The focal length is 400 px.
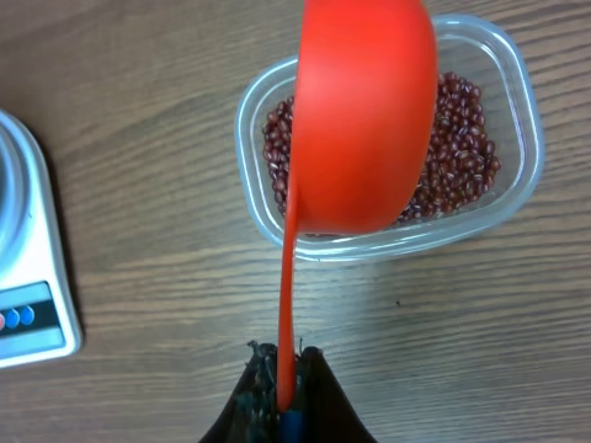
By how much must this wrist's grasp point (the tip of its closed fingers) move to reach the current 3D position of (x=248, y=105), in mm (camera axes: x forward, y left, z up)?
(132, 27, 101)

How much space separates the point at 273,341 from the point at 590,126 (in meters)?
0.264

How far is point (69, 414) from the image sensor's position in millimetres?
332

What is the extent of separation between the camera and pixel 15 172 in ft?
0.993

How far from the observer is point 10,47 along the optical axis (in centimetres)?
34.8

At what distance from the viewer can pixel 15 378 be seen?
342 millimetres

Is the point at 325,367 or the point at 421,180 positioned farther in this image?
the point at 421,180

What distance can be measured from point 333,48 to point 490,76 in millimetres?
170

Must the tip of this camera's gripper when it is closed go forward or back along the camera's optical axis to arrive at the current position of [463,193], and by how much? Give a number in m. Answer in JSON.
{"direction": "forward", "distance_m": 0.149}

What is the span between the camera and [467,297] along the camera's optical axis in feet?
0.898

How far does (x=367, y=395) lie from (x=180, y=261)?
172 mm

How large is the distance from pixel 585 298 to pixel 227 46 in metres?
0.312

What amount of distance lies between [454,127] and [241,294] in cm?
19.0

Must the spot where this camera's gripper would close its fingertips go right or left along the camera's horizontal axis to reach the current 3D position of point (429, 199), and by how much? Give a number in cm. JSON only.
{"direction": "right", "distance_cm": 8.4}

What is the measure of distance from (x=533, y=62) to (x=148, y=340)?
13.74 inches

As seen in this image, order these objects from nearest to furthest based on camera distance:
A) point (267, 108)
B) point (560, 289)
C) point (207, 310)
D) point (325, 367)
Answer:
point (325, 367) < point (267, 108) < point (560, 289) < point (207, 310)

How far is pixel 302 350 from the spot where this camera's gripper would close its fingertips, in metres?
0.209

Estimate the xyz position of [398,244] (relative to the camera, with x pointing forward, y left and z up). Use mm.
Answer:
(212, -55, -12)

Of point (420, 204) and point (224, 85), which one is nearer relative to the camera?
point (420, 204)

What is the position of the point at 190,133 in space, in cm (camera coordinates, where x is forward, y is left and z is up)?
(31.5, 8.3, 6.9)

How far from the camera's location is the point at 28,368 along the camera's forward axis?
1.114 ft

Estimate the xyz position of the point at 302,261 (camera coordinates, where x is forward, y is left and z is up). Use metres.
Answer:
(0.296, -0.005, -0.030)

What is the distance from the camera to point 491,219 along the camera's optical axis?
0.204 m

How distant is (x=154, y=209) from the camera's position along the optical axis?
0.320m

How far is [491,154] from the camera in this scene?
23.8 cm

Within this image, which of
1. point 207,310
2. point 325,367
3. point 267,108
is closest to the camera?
point 325,367

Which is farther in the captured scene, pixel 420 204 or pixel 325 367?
pixel 420 204
